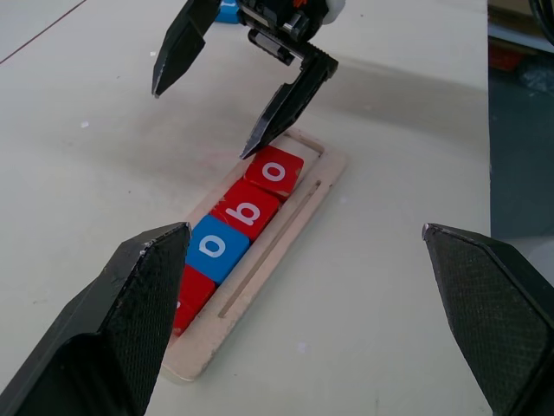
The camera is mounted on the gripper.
Query: Which object, pixel (x=279, y=379) or pixel (x=110, y=215), has more distance to the camera?
Result: pixel (x=110, y=215)
Query: Does the camera see pixel (x=280, y=298) at a greater distance than pixel (x=203, y=185)? (Y/N)
Result: N
Query: Report the depth value at pixel (x=381, y=227).
Result: 8.3 in
Query: How much distance separates the camera from pixel (x=228, y=200)?
Result: 8.0 in
Query: Work out how far pixel (x=373, y=184) is from the camera's viewpoint.
Result: 9.1 in
